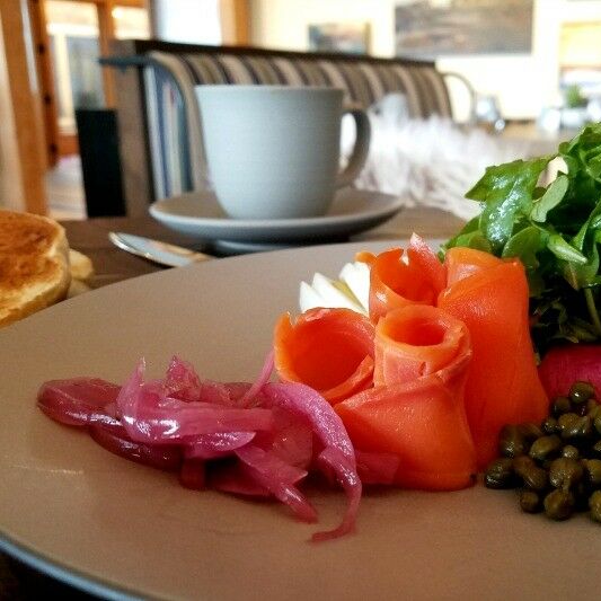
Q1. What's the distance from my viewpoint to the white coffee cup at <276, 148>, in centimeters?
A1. 62.0

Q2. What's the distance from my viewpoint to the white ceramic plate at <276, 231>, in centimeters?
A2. 59.9

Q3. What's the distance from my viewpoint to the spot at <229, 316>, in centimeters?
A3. 48.4

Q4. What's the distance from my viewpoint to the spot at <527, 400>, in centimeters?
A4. 40.8

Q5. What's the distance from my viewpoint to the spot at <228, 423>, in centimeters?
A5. 35.9

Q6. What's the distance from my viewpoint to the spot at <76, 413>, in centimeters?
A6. 36.8

